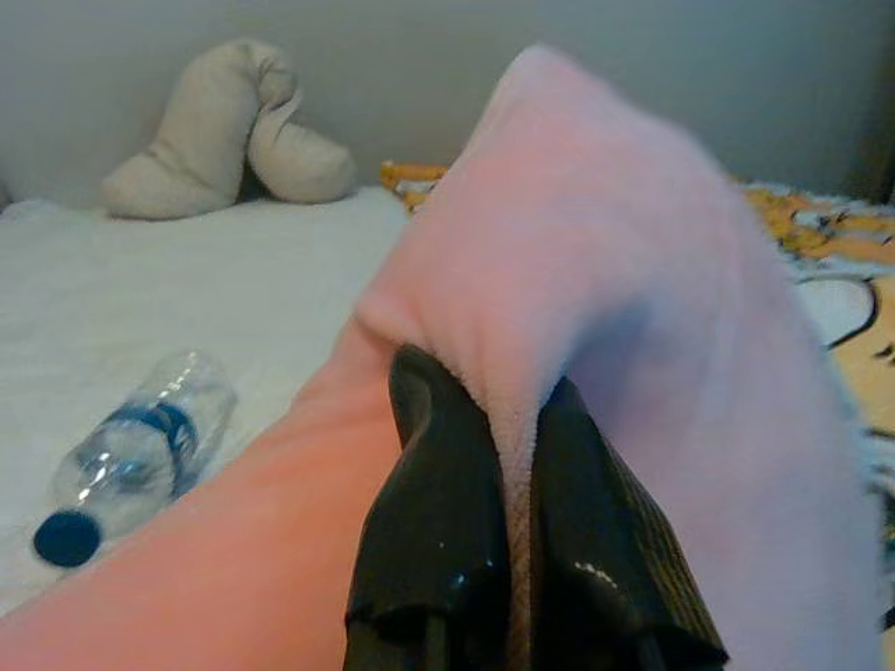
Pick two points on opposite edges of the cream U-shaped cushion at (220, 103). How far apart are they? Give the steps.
Real size ≈ 27.9 cm
Opposite edges: (214, 47), (231, 204)
Apparent size = √((231 − 214)² + (204 − 47)²) = 158 px
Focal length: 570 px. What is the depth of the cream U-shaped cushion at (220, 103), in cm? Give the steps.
Depth = focal length × real size / apparent size = 570 × 27.9 / 158 = 100.7 cm
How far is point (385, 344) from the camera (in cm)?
10.9
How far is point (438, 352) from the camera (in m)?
0.087
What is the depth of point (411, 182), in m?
1.189
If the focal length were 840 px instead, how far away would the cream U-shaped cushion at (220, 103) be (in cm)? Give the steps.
Depth = focal length × real size / apparent size = 840 × 27.9 / 158 = 148.3 cm
